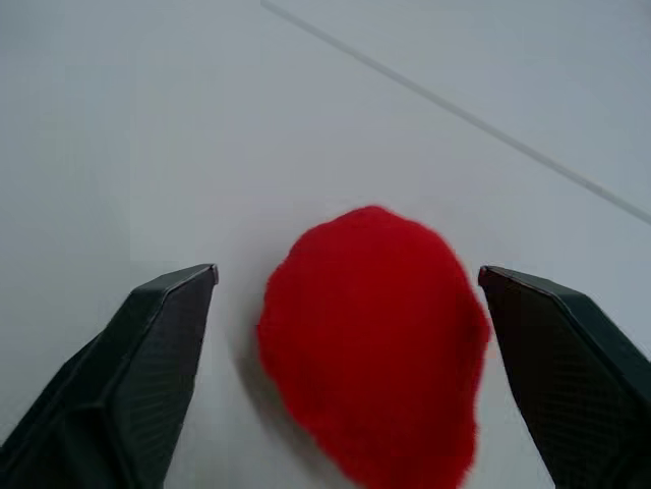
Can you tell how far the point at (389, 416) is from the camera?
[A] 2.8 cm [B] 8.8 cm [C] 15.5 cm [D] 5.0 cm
B
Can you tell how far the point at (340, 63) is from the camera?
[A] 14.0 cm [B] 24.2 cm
B
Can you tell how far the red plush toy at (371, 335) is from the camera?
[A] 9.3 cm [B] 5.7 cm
A
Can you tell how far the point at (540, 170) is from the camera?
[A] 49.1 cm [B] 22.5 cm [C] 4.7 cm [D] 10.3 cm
B
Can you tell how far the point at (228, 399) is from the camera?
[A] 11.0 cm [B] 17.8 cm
A
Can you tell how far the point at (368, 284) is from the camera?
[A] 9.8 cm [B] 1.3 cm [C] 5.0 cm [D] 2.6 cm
A
